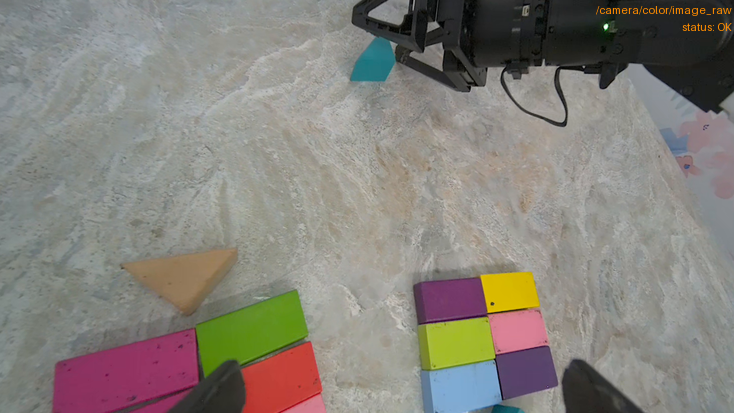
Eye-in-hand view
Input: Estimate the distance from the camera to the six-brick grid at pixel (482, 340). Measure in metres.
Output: 0.270 m
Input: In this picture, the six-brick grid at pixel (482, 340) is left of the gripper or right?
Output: right
